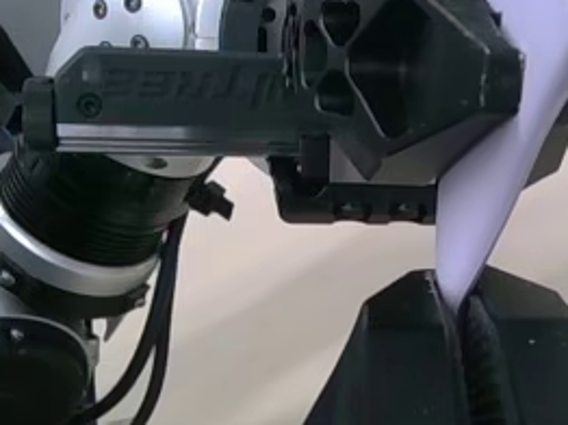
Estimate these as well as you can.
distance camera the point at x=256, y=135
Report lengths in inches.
Depth: 5.8 inches.
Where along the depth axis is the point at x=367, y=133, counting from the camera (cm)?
Approximately 10.5 centimeters.
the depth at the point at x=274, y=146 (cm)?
Close to 15.0 centimeters.
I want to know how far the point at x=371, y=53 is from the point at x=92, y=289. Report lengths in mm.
My estimate is 209 millimeters.
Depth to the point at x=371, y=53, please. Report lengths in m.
Around 0.105 meters.
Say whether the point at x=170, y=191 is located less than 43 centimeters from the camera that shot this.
Yes
